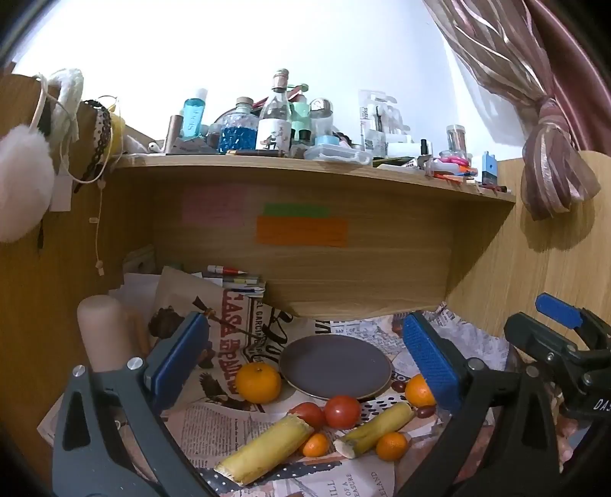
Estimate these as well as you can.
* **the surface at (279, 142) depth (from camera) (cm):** 31.0
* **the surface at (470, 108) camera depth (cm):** 47.6
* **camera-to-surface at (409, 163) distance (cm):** 31.9
